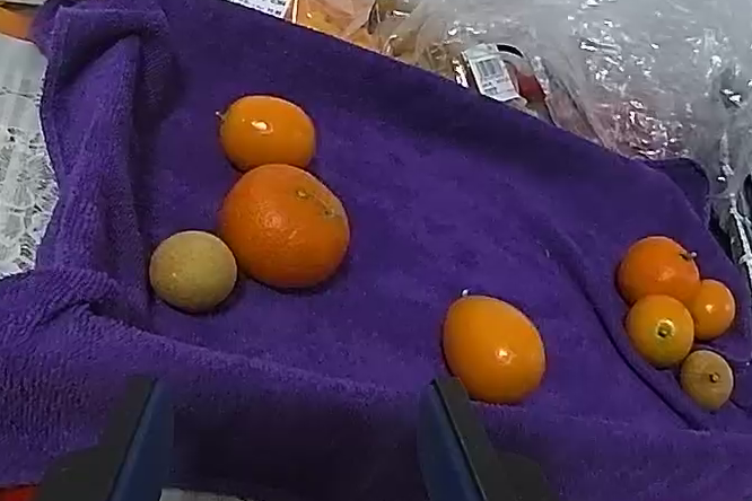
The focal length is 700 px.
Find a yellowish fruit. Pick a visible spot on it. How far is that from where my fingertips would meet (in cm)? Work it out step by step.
Where the fingertips would meet: pixel (293, 397), depth ~ 13.1 cm
Yellowish fruit: pixel (190, 267), depth ~ 19.4 cm
Ahead = object depth - fingertip depth = 19.4 - 13.1 = 6.3 cm
Right of the fingertips ~ -2.9 cm
Down from the fingertips ~ -2.0 cm
Distance = sqrt(ahead**2 + right**2 + down**2) = sqrt(6.3**2 + (-2.9)**2 + (-2.0)**2) = 7.2 cm
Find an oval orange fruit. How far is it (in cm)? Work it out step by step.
Position in the image: (259, 130)
Edges: (219, 132), (315, 132)
Apparent size = 315 - 219 = 96 px
Actual size ~ 3.6 cm
Distance from the camera = focal length * actual size / apparent size = 700 * 3.6 / 96 = 26.2 cm
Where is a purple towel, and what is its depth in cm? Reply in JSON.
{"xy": [296, 389], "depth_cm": 15.7}
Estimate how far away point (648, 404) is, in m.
0.261
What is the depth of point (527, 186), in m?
0.363
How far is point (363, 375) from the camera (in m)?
0.213
